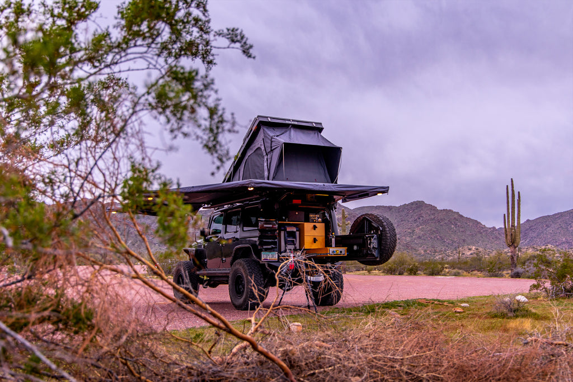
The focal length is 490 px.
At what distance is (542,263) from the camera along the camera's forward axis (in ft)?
39.7

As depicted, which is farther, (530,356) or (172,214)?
(530,356)

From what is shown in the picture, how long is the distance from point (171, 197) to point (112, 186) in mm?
604

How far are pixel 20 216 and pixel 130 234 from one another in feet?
2.57

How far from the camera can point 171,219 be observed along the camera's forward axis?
2.87 metres

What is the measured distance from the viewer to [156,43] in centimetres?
371

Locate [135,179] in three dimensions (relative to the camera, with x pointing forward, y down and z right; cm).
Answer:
(310, -7, -96)

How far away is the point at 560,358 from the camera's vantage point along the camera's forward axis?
4.25 meters

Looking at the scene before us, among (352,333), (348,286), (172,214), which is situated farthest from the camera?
(348,286)

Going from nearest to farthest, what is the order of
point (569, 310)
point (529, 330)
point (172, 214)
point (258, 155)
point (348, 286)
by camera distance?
point (172, 214), point (529, 330), point (569, 310), point (258, 155), point (348, 286)

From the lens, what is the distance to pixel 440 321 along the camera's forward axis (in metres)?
4.73

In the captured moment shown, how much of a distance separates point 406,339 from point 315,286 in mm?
5971

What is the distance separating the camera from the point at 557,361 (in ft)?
13.7

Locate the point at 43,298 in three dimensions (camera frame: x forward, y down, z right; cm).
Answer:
(314, 69, -157)

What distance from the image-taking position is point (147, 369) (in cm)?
358

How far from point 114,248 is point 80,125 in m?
1.17

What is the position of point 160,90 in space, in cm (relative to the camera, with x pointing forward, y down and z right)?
(326, -67, -84)

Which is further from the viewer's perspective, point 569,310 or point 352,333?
point 569,310

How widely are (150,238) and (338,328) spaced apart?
222cm

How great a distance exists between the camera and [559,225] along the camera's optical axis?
51.1m

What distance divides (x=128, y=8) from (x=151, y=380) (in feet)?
9.06

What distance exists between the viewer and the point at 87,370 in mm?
3264
